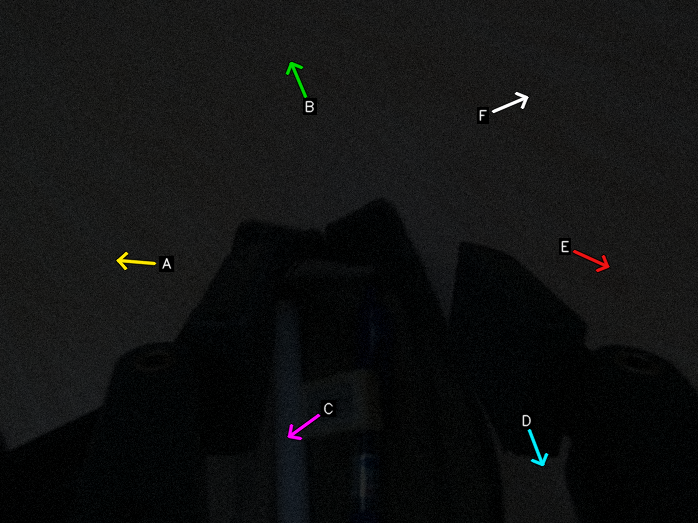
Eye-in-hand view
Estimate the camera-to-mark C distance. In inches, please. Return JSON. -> {"value_in": 7.6}
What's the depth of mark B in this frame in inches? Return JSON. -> {"value_in": 12.0}
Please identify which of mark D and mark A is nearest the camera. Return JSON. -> {"value": "mark D"}
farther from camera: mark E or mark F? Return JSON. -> {"value": "mark F"}
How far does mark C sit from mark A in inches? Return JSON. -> {"value_in": 5.2}
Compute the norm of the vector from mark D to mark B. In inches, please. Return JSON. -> {"value_in": 10.4}
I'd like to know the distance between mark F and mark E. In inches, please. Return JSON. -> {"value_in": 4.5}
